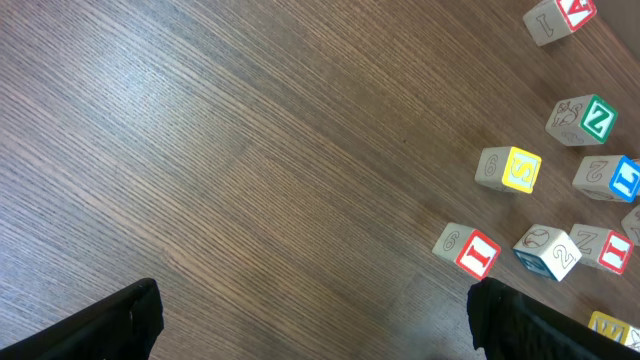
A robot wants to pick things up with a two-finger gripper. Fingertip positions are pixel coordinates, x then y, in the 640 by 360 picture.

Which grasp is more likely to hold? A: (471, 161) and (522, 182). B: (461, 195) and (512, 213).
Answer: A

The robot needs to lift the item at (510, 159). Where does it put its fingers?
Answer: [[478, 198], [493, 135]]

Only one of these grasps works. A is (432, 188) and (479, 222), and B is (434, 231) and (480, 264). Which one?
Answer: B

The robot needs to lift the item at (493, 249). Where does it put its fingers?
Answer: [[429, 217], [484, 276]]

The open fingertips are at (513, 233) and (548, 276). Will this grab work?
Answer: Yes

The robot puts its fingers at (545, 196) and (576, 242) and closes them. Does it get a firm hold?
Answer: No

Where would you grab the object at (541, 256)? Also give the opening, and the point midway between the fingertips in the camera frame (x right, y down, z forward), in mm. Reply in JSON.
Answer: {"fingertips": [[501, 234], [549, 286]], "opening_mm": 70, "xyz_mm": [175, 68, 275]}

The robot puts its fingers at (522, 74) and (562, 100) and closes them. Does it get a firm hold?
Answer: No

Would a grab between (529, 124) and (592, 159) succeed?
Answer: No

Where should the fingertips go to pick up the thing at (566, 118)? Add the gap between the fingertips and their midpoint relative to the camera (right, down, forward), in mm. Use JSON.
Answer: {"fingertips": [[553, 151], [581, 92]], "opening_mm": 60, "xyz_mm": [214, -51, 280]}

